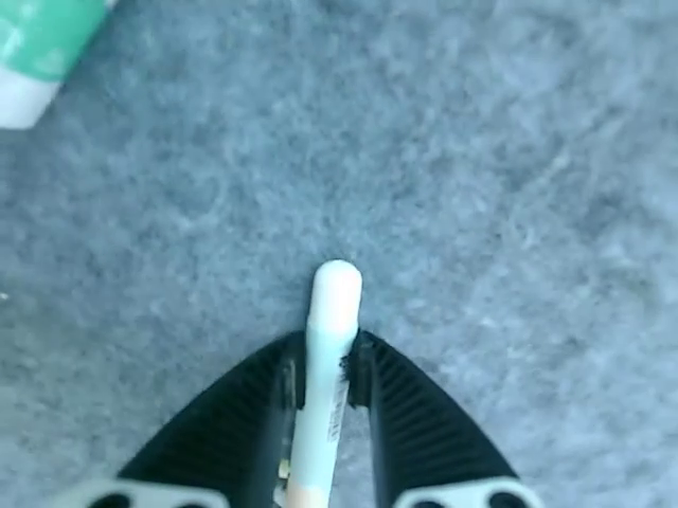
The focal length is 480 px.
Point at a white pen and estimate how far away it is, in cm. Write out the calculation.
Pixel: (336, 291)
Edge pixels: (305, 382), (347, 389)
Size in the image = sqrt((347 - 305)**2 + (389 - 382)**2) = 43 px
Physical size ~ 1.1 cm
Depth = focal length * physical size / size in the image = 480 * 1.1 / 43 = 12.3 cm
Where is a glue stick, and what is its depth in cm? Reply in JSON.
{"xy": [41, 47], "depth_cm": 8.4}
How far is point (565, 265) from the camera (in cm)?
11.3
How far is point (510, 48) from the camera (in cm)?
9.4
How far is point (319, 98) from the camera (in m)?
0.099
